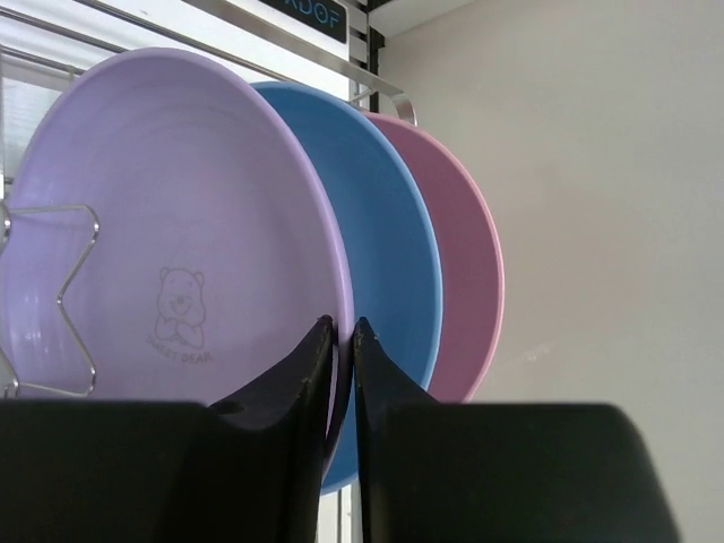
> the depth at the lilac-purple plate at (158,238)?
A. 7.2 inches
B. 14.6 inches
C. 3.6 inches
A
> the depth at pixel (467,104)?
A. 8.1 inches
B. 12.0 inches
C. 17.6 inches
C
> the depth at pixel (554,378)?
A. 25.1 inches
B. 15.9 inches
B
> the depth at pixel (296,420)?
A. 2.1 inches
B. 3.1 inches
B
